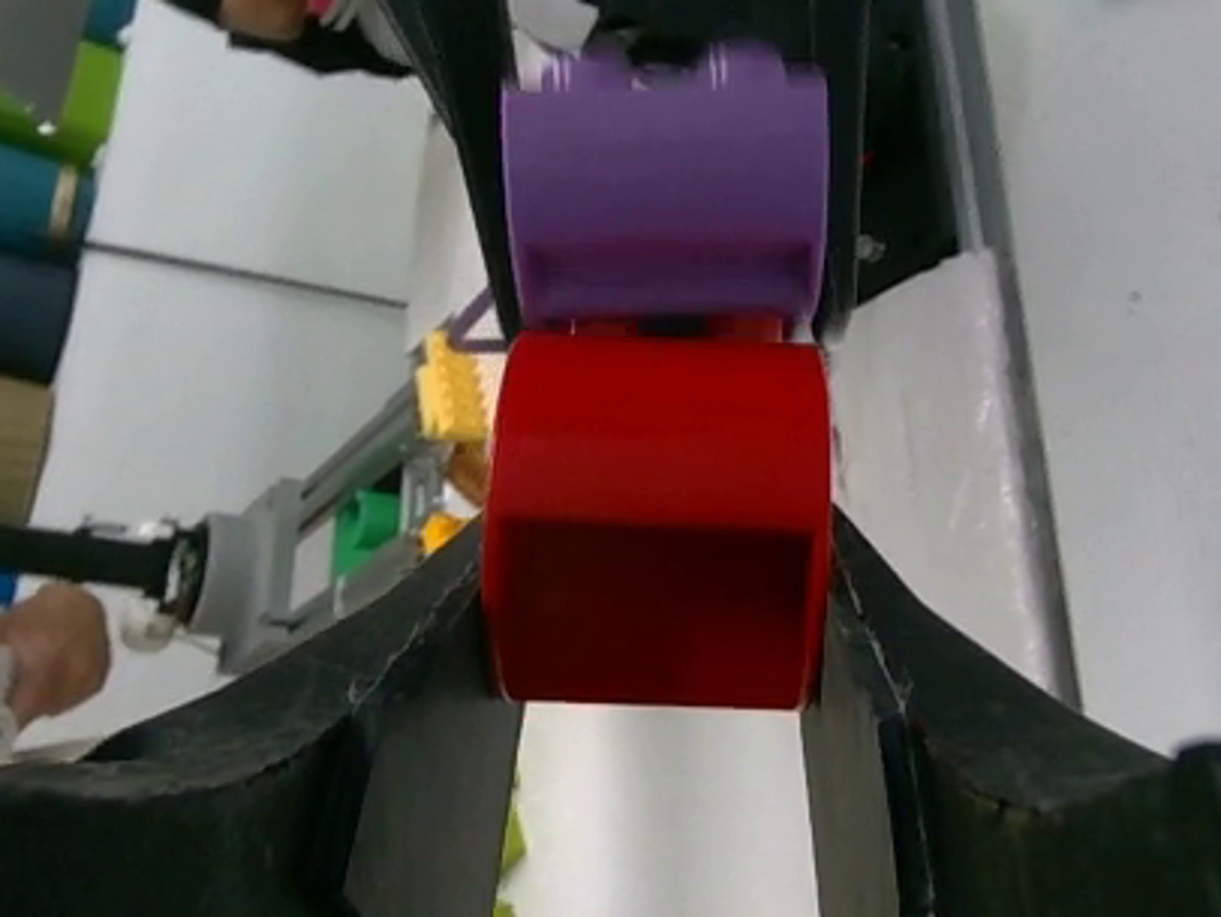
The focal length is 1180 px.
Q: I'd like to know the width of the red brick. [mm] Number only.
A: 31
Q: Compute the depth of the red brick in camera coordinates. [mm] Number only.
A: 107
